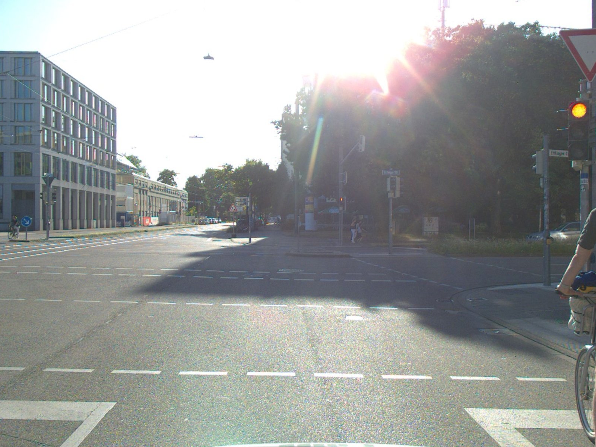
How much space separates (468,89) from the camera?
45136 millimetres

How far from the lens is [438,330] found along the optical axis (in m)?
9.04

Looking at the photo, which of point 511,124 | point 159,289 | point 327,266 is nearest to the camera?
point 159,289

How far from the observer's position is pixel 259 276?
16840mm

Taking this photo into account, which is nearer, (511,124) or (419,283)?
(419,283)

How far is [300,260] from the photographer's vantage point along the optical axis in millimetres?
22695

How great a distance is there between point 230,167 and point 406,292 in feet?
218

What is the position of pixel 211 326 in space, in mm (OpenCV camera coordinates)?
(-1299, 1458, 8966)

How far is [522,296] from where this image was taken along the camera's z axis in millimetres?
12372

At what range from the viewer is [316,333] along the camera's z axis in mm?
8515

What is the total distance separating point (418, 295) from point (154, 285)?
6.08 meters

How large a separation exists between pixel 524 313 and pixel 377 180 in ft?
111

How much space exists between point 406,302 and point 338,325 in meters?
3.08

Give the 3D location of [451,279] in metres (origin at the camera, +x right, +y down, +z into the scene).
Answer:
(4.22, 1.47, 16.55)

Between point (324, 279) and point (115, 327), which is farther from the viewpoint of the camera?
point (324, 279)

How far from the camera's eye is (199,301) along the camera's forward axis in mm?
11606

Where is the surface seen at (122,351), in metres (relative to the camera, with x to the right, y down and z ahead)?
(-2.09, 1.45, 7.18)

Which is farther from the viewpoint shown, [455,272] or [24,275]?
[455,272]

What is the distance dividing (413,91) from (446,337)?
36.3 m

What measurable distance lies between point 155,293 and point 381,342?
6.17 m

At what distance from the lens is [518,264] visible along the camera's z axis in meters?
21.0

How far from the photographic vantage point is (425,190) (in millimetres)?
46657

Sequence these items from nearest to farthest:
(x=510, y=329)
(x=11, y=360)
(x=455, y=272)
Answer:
1. (x=11, y=360)
2. (x=510, y=329)
3. (x=455, y=272)
